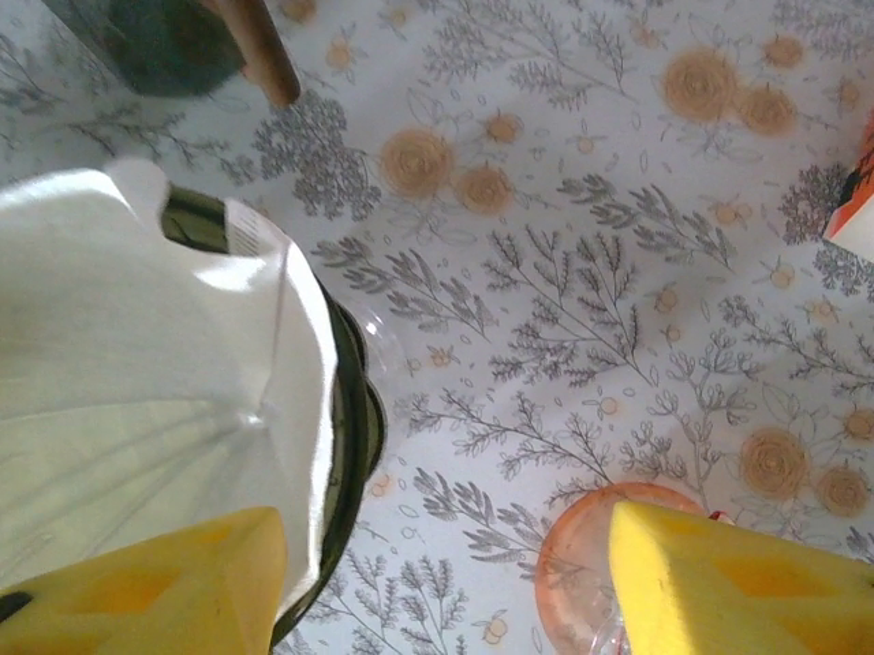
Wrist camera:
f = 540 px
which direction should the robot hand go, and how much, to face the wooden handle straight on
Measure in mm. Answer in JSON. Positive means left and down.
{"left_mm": 84, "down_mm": -92}
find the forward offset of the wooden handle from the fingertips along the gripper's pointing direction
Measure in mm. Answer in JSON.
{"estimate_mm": 198}
